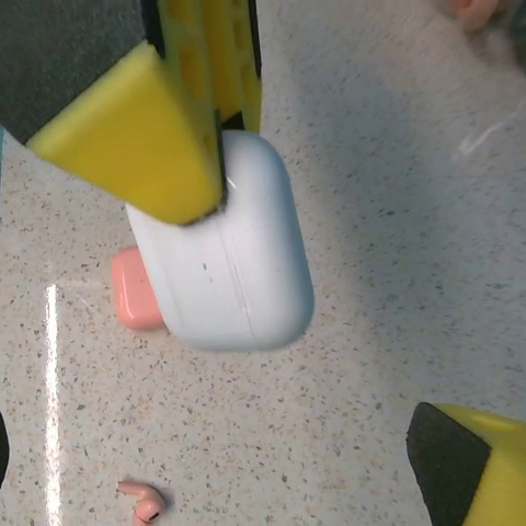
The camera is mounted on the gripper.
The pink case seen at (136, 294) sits 19.8 centimeters from the gripper's fingertips.
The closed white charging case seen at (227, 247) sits 4.1 centimeters from the gripper's fingertips.
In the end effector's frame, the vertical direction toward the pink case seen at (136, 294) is down.
